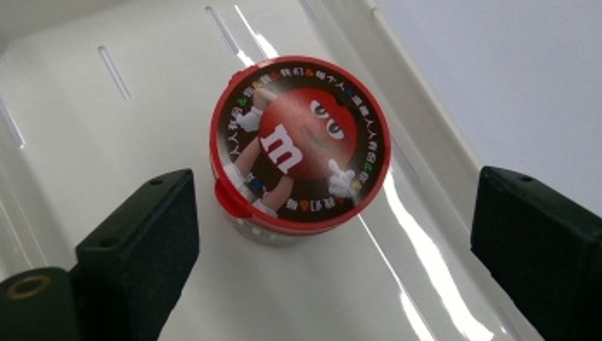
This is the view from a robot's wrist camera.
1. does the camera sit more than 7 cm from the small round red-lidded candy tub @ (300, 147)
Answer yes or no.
Yes.
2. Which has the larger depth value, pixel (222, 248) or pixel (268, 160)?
Pixel (222, 248).
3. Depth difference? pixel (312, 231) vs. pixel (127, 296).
6.3 cm.
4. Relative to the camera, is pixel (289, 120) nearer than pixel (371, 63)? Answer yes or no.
Yes.
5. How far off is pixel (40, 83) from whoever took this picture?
19.3 cm.
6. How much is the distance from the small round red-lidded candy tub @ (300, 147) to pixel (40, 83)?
15.3 cm.
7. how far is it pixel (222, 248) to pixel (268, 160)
8.4 cm.
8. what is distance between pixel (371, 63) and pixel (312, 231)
13.2 cm.
